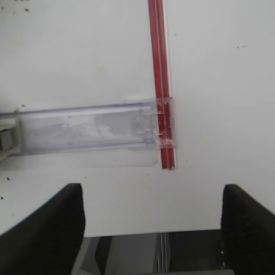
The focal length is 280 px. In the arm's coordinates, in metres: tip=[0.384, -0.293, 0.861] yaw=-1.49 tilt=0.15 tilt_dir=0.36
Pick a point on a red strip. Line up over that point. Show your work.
Red strip: at (161, 80)
Where the gripper would land: (157, 141)
Gap right in the image ≈ 0.002 m
Gap up in the image ≈ 0.048 m
Image right, in the arm's axes = (cos(yaw), sin(yaw)) = (cos(-1.49), sin(-1.49)) = (0.081, -0.997)
Image up, in the arm's axes = (-sin(yaw), cos(yaw)) = (0.997, 0.081)
Move = gap right × image right + gap up × image up = 0.002 × (0.081, -0.997) + 0.048 × (0.997, 0.081) = (0.048, 0.002) m
Goal = tip + move = (0.384, -0.293) + (0.048, 0.002) = (0.432, -0.291) m
Length of the move = √(0.048² + 0.002²) = 0.048 m
Lined up before moving (within 0.02 m)? 0.048 ≥ 0.02, so no
